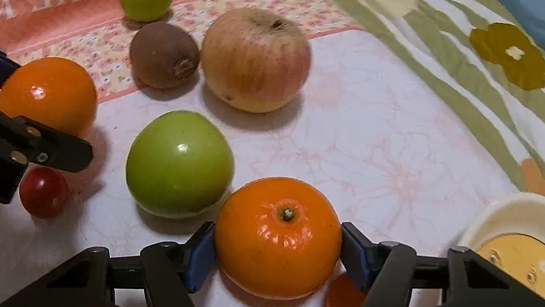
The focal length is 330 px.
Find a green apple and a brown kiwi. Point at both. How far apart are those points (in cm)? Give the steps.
Green apple: at (180, 163), depth ≈ 14.2 cm
Brown kiwi: at (163, 53), depth ≈ 20.3 cm
Difference across the image ≈ 7.9 cm
Depth difference = 20.3 − 14.2 = 6.1 cm
Distance = √(difference across the image² + depth difference²) = √(7.9² + 6.1²) = 10.0 cm
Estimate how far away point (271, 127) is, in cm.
22.0
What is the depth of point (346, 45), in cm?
29.0
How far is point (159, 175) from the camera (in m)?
0.142
